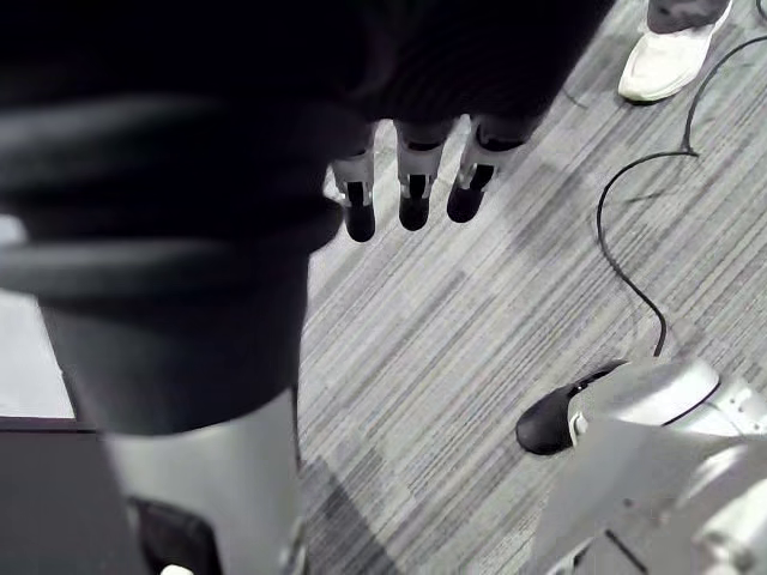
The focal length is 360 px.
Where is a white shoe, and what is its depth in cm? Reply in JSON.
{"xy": [664, 62], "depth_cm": 59.9}
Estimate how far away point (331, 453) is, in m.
0.707
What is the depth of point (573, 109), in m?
0.684
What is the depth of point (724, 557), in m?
0.119
